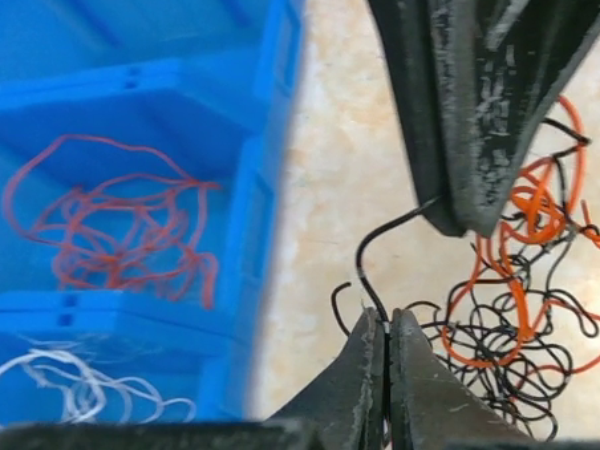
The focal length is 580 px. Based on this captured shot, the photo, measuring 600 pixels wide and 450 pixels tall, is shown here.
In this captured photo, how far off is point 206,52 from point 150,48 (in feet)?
0.210

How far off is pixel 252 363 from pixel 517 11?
0.323 m

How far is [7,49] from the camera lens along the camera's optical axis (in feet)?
1.639

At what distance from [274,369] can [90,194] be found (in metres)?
0.229

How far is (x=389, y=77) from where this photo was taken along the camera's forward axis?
11.4 cm

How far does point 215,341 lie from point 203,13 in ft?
1.026

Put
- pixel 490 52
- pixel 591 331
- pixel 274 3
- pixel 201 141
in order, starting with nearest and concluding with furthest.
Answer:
pixel 490 52 < pixel 591 331 < pixel 201 141 < pixel 274 3

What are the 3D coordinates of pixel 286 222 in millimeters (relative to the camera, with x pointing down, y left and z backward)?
(-2, 9, -432)

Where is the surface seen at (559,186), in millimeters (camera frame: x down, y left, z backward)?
(-26, -171, -360)

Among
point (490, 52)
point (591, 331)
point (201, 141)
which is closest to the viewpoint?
point (490, 52)

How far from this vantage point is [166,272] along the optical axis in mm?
449

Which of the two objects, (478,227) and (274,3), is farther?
(274,3)

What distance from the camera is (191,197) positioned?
47.0cm

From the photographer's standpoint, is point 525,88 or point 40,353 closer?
point 525,88

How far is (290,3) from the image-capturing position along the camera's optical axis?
456 mm

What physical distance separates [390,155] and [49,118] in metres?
0.238

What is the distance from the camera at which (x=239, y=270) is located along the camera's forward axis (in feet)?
1.198

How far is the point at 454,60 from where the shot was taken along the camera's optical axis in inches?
4.01

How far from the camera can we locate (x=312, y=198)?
0.433m

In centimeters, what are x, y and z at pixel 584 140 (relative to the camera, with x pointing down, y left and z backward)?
(-5.8, -19.2, -36.6)

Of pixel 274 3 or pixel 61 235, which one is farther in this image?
pixel 61 235

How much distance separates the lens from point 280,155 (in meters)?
0.431
